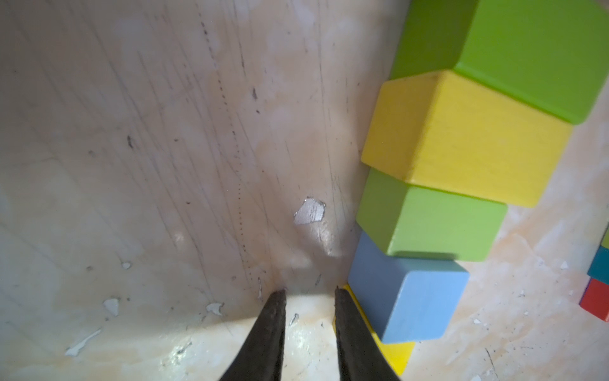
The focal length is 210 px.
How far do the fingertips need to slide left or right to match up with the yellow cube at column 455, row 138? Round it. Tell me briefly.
Best guess: 4 cm to the right.
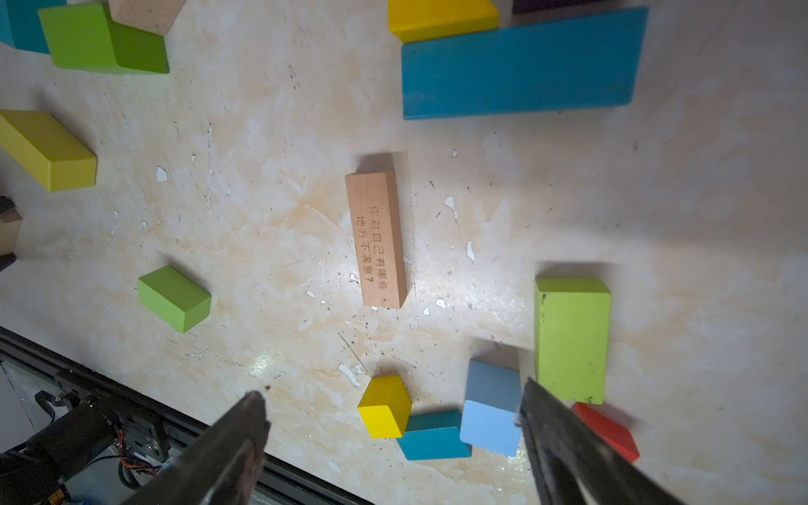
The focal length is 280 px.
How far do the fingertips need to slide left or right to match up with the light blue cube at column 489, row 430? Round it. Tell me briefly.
Best guess: 5 cm to the right.
